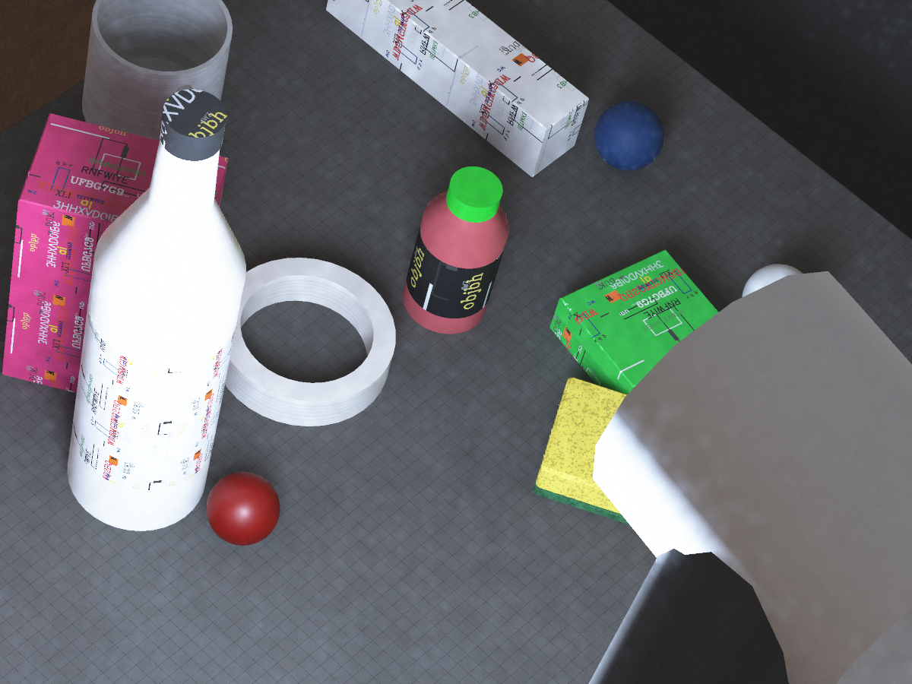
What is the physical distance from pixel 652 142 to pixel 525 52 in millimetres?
95

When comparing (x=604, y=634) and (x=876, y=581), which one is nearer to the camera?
(x=876, y=581)

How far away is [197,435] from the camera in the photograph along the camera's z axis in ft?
5.094

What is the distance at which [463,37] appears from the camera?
1804mm

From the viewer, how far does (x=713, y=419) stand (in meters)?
0.900

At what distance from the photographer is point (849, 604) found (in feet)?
2.861

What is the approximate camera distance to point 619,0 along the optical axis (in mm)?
2193

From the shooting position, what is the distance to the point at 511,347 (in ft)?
5.661

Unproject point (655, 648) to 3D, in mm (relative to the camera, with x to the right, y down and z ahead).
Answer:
(61, 93, 901)

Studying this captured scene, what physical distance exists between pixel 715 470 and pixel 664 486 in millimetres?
21

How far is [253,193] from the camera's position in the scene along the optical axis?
5.777ft

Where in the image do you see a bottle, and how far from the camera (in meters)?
(159,334), 1.465 meters

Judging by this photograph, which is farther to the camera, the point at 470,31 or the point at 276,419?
the point at 470,31

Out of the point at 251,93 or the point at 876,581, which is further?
the point at 251,93

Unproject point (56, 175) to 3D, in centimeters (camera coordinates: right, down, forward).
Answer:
(-20.8, -8.7, 154.3)

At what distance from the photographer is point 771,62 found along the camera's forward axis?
211.5cm

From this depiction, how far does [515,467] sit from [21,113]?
0.823 m

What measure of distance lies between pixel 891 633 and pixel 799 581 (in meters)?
0.031
